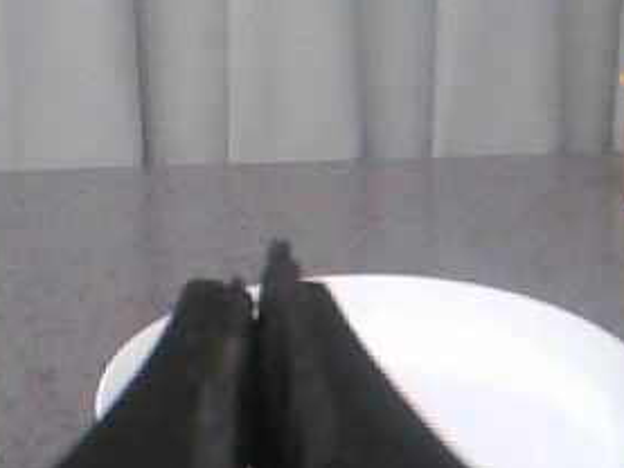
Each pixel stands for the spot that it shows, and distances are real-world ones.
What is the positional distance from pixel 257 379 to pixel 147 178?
0.60 metres

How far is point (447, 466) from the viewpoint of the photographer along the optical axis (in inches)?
3.34

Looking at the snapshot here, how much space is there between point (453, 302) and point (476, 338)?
0.02 meters

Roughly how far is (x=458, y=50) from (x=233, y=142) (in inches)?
6.29

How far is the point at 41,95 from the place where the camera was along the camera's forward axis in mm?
708

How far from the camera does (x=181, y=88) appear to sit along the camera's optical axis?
28.52 inches

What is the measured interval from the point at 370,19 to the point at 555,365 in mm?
357

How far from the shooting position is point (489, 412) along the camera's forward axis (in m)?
0.40

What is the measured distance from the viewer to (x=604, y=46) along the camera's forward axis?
2.421 ft

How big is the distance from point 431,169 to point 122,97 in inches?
8.09

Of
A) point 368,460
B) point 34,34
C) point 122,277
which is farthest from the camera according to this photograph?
point 34,34

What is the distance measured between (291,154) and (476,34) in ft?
0.47

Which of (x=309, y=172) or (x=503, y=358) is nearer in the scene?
(x=503, y=358)

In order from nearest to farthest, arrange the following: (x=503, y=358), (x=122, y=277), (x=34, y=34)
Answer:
(x=503, y=358)
(x=122, y=277)
(x=34, y=34)

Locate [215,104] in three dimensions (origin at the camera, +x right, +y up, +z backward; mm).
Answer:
(-64, 86, -727)

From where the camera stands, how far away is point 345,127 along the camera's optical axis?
28.66 inches

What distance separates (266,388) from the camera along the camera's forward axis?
112 millimetres

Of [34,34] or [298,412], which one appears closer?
[298,412]

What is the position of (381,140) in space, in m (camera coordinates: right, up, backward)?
(0.047, 0.063, -0.745)

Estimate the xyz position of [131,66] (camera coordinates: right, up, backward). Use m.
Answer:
(-0.117, 0.109, -0.708)

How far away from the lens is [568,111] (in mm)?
749

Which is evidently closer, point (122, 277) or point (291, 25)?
point (122, 277)

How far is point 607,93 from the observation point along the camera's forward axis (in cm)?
74.7
